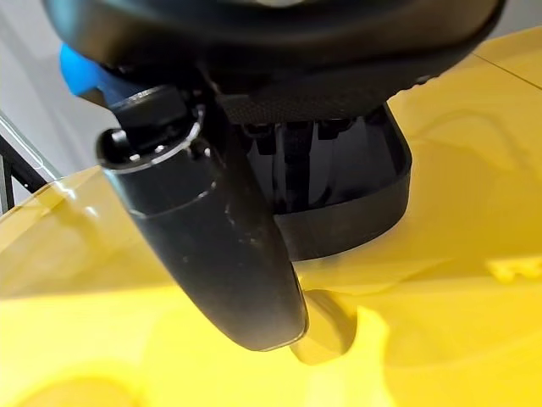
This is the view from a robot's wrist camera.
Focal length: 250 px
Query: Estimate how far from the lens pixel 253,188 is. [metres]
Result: The camera is 0.063 metres from pixel 253,188.
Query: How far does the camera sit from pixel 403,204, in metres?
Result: Depth: 0.142 metres.
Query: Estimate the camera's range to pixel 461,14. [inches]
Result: It's about 1.7 inches away.
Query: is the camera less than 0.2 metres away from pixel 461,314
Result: Yes.
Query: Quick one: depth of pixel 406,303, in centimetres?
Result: I'd say 12.0 centimetres.
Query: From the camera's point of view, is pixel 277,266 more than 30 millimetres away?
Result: Yes.
